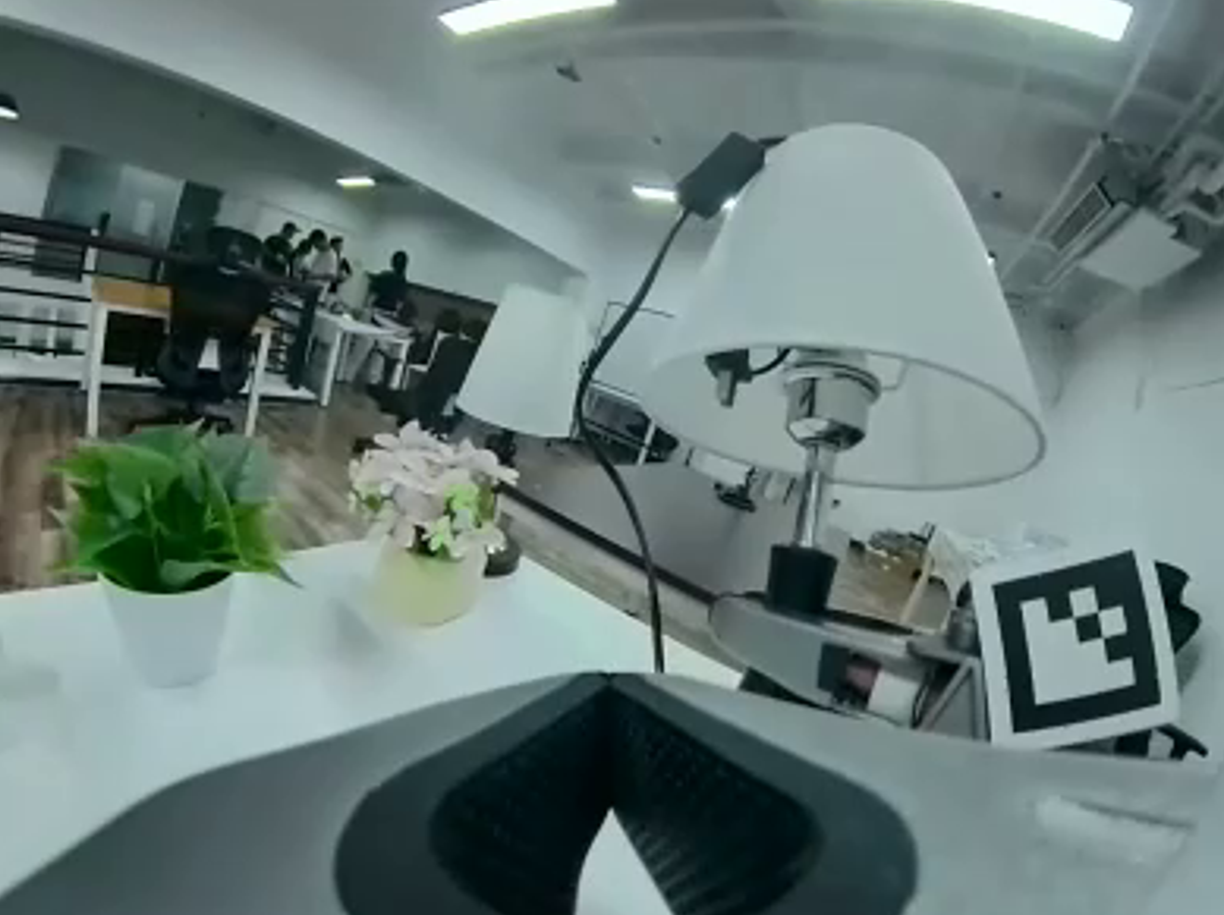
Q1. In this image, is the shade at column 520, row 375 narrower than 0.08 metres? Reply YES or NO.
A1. NO

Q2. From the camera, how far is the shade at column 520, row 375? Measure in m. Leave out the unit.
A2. 0.562

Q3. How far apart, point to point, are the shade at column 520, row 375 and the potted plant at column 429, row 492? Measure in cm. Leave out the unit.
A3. 20.1

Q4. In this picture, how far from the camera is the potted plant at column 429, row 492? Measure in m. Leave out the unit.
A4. 0.415

